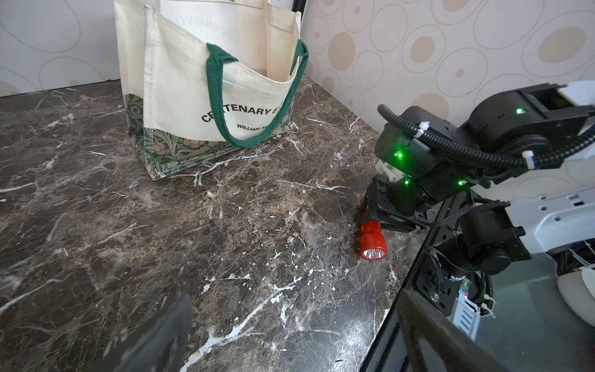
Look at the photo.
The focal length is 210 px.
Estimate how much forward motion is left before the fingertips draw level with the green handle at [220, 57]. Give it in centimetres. Something like 20.4 centimetres.
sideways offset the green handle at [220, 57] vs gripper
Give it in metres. Close to 0.082 metres to the left.
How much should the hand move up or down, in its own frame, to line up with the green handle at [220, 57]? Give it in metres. The gripper should go 0.103 metres up.
